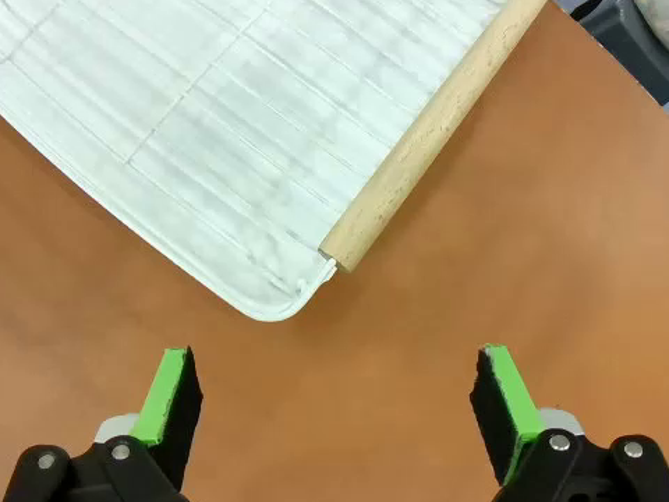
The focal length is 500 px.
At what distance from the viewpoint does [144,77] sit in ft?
0.956

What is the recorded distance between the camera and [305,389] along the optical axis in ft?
0.961

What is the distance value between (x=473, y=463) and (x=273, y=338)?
0.156 meters

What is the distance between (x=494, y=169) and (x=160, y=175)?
214 millimetres

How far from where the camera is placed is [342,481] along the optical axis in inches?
11.46

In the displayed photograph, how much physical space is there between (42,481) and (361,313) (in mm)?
232

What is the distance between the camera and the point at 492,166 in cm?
32.3

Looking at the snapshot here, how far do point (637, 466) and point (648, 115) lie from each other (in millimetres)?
367

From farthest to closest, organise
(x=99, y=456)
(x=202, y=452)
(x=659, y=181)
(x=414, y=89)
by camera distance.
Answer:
(x=659, y=181) → (x=414, y=89) → (x=202, y=452) → (x=99, y=456)

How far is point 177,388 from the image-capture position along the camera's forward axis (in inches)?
4.73

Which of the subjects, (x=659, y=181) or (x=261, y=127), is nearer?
(x=261, y=127)

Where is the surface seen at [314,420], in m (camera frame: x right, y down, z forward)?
(-0.013, 0.102, 0.292)

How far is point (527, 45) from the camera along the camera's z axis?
0.334m

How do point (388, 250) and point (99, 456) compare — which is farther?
point (388, 250)

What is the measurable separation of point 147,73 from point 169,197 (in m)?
0.084

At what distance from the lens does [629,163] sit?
0.342 meters

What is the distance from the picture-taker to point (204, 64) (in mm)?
298

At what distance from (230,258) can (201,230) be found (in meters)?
0.024

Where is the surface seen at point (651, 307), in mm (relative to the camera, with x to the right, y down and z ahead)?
(245, 46, 336)

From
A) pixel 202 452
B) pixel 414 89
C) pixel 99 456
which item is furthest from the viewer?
pixel 414 89

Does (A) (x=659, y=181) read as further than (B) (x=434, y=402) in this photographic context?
Yes

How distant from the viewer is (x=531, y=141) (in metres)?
0.329

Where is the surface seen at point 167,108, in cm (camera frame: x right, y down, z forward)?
(-10.4, -8.8, 29.3)
